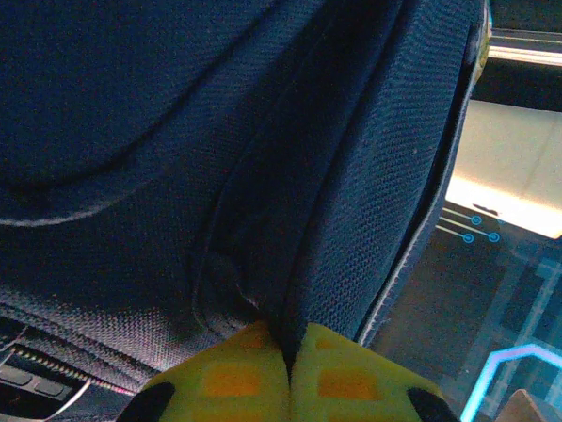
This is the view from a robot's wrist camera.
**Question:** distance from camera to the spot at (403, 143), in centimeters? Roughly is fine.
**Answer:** Around 9 cm

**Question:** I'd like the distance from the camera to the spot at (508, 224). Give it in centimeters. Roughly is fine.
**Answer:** Around 66 cm

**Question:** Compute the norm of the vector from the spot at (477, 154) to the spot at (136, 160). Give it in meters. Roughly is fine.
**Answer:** Around 0.47 m

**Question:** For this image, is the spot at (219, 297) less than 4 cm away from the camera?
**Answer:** No

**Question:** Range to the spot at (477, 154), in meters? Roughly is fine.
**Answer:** Around 0.45 m

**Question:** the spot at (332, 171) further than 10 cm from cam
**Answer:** No

